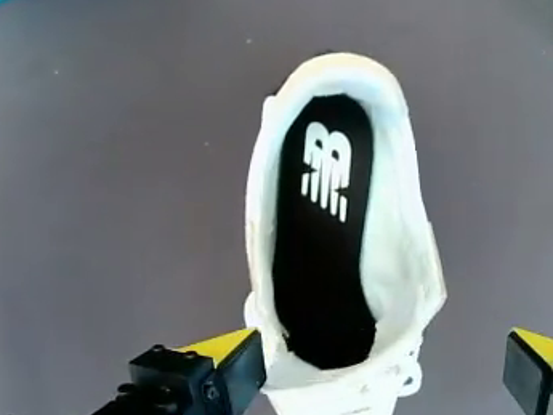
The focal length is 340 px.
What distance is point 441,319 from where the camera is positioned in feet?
0.823

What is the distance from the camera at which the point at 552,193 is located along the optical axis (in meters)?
0.235

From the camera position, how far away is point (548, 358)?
0.061 m

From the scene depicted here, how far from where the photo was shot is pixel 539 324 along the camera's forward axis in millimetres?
245

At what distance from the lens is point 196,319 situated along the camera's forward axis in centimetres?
26.3

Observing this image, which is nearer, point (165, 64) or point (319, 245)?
point (319, 245)

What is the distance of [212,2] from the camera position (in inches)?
9.49

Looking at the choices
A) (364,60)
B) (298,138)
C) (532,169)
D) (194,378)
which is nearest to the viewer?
(194,378)

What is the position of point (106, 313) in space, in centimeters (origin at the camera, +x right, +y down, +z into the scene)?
(-16.1, 8.9, 26.8)

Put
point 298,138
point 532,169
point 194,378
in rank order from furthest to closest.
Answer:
point 532,169, point 298,138, point 194,378

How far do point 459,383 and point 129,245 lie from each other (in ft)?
1.049

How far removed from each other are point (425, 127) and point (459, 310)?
0.159m

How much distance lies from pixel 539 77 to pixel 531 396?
29.7 centimetres

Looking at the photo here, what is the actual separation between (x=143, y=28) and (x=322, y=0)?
0.502ft

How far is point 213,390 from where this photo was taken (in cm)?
8.0

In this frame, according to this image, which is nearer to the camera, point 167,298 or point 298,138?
point 298,138

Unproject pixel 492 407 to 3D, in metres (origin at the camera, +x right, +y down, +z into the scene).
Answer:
(0.209, 0.218, 0.255)

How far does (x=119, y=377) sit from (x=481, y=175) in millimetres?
381

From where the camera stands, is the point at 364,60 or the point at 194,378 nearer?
the point at 194,378

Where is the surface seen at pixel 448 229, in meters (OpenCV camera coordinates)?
(0.136, 0.018, 0.244)

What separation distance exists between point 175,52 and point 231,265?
173mm

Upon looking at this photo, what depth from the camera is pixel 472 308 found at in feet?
0.815

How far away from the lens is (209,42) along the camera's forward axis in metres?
0.244
